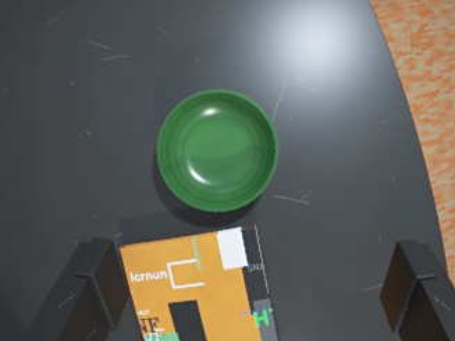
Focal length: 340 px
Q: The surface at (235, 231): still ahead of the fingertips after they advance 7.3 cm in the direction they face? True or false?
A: True.
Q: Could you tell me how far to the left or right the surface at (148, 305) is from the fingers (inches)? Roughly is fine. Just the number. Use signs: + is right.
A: -4
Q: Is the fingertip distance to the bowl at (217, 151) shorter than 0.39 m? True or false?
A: True.
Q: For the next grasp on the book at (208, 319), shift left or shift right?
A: left
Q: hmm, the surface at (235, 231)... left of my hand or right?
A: left
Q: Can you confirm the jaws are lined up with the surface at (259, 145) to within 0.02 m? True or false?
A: False.
